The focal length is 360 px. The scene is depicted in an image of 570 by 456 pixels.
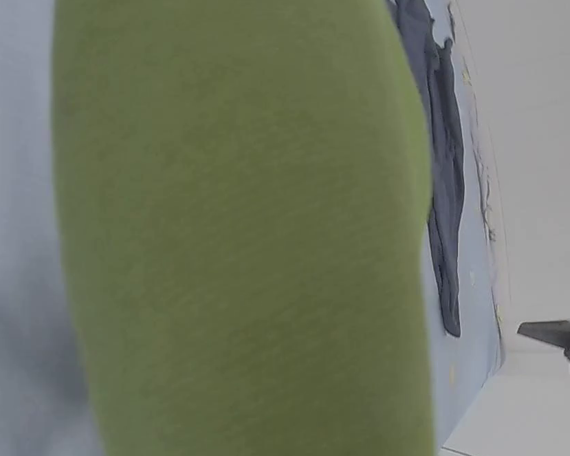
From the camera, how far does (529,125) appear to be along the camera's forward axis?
799 mm

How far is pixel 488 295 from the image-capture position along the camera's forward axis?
0.766m

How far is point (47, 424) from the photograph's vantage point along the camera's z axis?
116mm

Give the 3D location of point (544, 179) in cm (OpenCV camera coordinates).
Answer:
(64.9, -12.8, 76.9)

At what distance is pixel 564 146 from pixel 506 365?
0.574 m

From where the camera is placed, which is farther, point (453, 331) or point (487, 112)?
point (487, 112)

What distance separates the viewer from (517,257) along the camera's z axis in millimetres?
804

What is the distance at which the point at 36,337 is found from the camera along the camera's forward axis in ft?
0.397

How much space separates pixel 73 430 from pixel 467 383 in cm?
66.4

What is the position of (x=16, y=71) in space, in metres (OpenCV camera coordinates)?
(-0.116, -0.069, 0.125)

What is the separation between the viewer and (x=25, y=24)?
0.128m

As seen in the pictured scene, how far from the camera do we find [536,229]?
0.777 m

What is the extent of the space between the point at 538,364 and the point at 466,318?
1.233 feet

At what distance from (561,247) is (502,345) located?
0.950ft

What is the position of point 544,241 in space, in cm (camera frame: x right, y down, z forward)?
(64.1, 2.4, 76.2)

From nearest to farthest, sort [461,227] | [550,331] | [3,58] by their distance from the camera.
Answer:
[3,58]
[550,331]
[461,227]

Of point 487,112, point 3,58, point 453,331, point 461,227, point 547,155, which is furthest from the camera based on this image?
point 487,112

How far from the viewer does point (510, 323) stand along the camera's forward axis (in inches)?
31.42

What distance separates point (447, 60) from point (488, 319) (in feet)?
1.872

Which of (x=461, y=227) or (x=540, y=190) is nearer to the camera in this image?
(x=461, y=227)

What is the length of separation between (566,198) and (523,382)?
1.560ft

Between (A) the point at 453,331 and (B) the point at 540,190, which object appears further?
(B) the point at 540,190

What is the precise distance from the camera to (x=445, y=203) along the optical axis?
517mm
